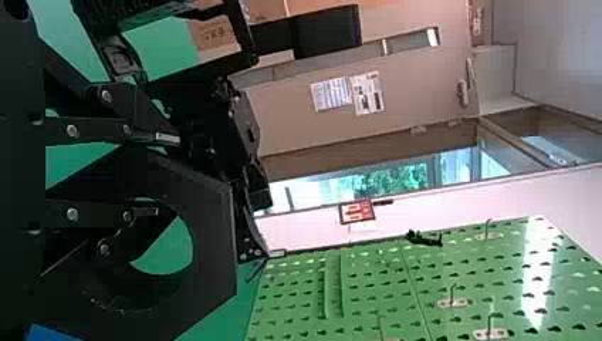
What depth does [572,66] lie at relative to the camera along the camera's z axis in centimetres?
179.9

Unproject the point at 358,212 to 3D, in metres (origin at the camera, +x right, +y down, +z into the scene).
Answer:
(0.281, 0.196, 1.544)

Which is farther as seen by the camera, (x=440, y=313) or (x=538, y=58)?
(x=538, y=58)

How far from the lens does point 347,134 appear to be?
2482 mm

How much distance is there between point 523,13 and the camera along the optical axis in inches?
86.09

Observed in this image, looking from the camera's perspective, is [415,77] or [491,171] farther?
[491,171]

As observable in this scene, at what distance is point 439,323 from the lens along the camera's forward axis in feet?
2.56

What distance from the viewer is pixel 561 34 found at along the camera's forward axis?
185.7 cm

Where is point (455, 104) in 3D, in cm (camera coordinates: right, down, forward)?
(113.6, -51.4, 227.1)

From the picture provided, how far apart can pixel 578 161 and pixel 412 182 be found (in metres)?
2.13

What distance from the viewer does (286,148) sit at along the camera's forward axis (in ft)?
8.47

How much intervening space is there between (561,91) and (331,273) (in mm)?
1966

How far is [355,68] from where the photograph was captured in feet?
7.43

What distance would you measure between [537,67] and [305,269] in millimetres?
2208

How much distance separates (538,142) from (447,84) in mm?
756

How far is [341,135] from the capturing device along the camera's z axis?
2.49 meters

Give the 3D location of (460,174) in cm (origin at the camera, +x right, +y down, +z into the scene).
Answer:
(199.2, 0.7, 384.2)

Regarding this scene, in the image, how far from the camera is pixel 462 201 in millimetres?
1420

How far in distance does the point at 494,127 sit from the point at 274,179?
1.75m

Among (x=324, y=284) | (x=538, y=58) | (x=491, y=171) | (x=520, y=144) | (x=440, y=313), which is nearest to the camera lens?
(x=440, y=313)

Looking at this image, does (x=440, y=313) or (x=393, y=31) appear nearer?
(x=440, y=313)

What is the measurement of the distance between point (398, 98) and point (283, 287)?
178.6 centimetres

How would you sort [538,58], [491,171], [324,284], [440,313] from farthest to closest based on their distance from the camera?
[491,171] > [538,58] > [324,284] > [440,313]
